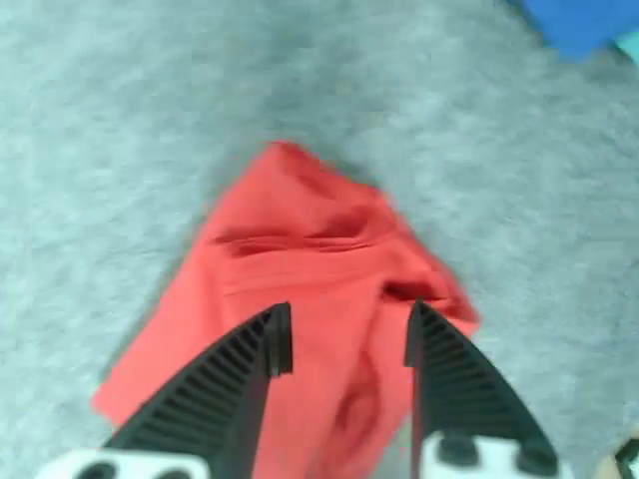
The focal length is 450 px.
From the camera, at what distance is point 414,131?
0.215m

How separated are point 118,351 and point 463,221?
0.621 feet

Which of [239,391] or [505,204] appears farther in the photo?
[505,204]

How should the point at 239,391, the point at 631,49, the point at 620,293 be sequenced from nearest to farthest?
the point at 239,391
the point at 631,49
the point at 620,293

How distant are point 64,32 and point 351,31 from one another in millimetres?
139

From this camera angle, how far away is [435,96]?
0.212 m

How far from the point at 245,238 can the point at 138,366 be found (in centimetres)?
9.0

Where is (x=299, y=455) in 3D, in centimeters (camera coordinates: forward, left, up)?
(22.8, 0.9, -10.9)

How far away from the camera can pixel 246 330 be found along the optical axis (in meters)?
0.118

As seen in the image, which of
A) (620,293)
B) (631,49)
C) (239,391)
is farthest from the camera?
(620,293)

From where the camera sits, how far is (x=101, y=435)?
0.243 metres

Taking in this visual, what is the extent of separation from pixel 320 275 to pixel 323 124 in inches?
2.87

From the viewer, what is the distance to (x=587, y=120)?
21.0cm

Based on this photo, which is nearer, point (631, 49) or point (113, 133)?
point (631, 49)

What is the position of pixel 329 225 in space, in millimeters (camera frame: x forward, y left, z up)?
(207, -6, 7)

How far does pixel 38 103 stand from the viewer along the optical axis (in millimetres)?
224

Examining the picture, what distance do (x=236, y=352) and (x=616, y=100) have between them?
208 millimetres

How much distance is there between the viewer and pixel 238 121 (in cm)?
22.0

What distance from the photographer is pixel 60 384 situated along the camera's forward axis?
0.241 metres

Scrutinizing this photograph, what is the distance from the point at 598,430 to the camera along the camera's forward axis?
229 mm

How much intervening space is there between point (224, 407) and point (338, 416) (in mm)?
153

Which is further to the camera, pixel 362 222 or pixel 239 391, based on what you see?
pixel 362 222

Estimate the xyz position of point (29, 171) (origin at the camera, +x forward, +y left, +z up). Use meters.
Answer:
(0.228, 0.146, 0.035)
